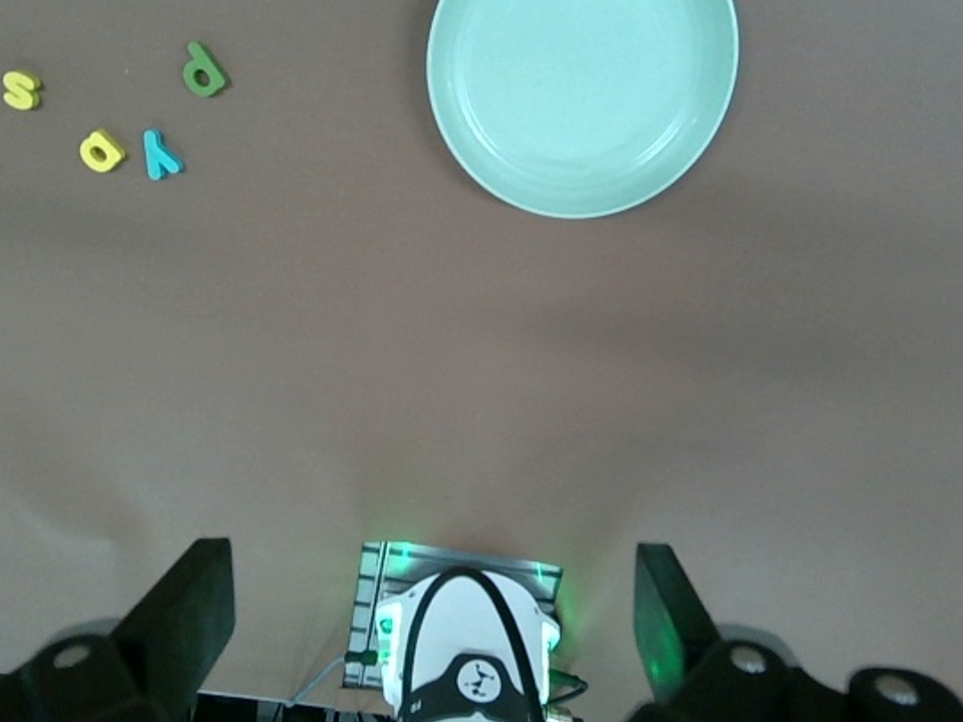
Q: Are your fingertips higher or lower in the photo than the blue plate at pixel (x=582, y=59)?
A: lower
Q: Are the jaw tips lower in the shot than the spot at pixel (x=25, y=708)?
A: no
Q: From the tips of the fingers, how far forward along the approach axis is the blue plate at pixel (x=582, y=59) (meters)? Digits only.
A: 0.312
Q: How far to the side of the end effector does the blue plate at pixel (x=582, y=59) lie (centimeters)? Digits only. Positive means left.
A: -7.7
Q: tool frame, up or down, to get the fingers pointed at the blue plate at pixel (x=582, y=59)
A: up
